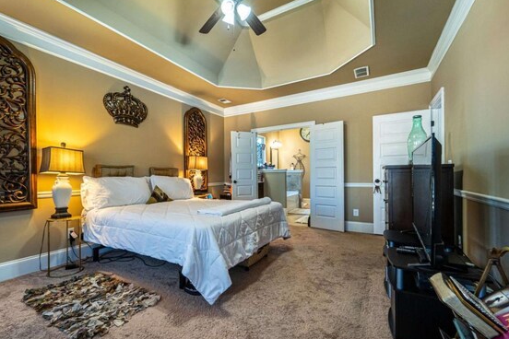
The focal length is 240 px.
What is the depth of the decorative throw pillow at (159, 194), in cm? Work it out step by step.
Edge pixels: (147, 200), (172, 200)
Actual size ≈ 35.7 cm
Size in pixels = 172 - 147 = 25 px
Distance from the camera = focal length × actual size / size in pixels = 240 × 35.7 / 25 = 342.7 cm
